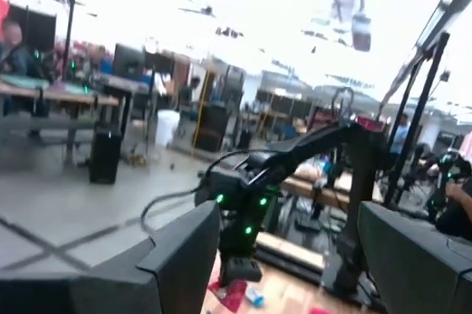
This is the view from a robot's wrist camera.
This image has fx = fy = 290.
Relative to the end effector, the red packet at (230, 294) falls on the left.
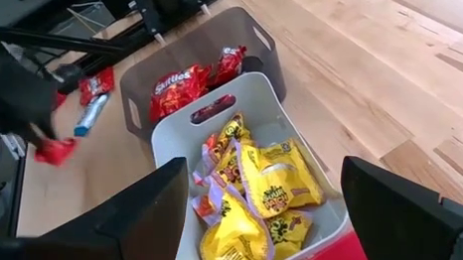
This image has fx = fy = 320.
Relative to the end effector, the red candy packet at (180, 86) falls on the left.
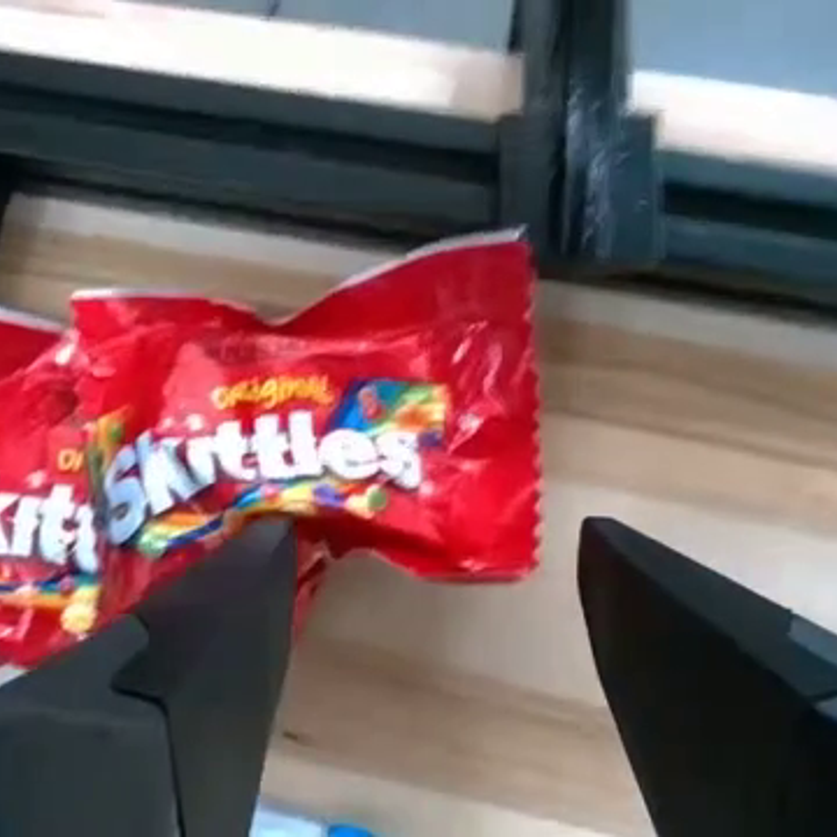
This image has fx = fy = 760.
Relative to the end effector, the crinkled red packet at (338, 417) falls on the left.
